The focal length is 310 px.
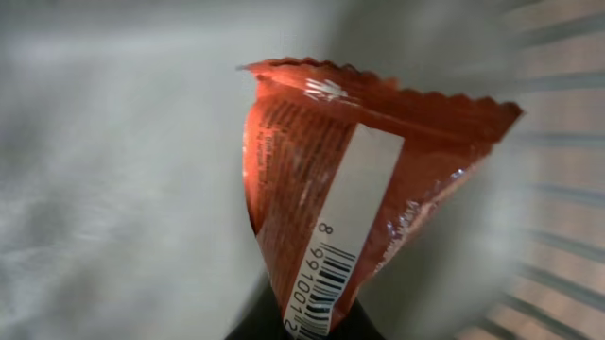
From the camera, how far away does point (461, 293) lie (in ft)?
0.766

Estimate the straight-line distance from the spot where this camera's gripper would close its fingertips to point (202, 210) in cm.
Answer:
8.8

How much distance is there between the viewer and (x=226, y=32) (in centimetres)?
15.3

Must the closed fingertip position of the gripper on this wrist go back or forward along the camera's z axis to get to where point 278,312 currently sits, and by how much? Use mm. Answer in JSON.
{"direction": "back", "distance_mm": 32}

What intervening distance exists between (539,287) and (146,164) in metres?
0.267

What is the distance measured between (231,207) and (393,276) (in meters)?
0.124

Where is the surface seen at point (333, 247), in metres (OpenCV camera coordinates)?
(0.005, 0.014, 0.056)

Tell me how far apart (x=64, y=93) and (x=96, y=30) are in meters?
0.032

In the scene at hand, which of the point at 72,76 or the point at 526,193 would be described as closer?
the point at 72,76

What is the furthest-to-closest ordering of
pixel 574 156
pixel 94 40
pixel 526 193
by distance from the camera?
pixel 526 193 > pixel 574 156 > pixel 94 40

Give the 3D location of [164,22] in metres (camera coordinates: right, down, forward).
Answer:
(-0.065, -0.069, 0.142)

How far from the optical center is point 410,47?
188mm

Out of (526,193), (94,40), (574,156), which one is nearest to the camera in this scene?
(94,40)

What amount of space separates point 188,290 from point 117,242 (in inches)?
1.78

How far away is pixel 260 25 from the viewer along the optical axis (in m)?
0.157

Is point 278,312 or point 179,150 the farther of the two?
point 179,150

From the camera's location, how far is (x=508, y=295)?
225 millimetres

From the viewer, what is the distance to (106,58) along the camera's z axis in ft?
0.456

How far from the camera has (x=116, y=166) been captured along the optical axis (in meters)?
0.148

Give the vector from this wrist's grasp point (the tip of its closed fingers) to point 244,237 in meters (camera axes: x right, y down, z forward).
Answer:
(-0.033, 0.004, 0.079)

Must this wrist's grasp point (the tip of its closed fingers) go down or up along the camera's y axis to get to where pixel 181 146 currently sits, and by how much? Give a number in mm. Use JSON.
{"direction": "up", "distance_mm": 46}

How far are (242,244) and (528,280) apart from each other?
207 millimetres

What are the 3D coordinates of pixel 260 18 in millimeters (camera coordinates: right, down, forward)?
(-22, -78, 155)

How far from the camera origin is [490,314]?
22.2cm

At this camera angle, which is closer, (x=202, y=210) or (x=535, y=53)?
(x=202, y=210)

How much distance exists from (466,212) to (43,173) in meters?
0.258

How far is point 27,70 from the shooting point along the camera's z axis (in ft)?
0.427
